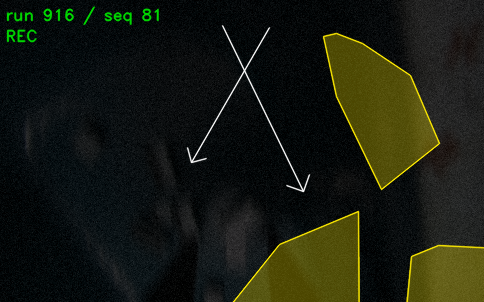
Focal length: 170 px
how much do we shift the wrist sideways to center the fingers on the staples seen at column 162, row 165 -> That's 0.039 m left.
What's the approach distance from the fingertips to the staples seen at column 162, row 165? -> Something like 0.022 m.
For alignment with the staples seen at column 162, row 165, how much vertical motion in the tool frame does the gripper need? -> Roughly 0.035 m up.
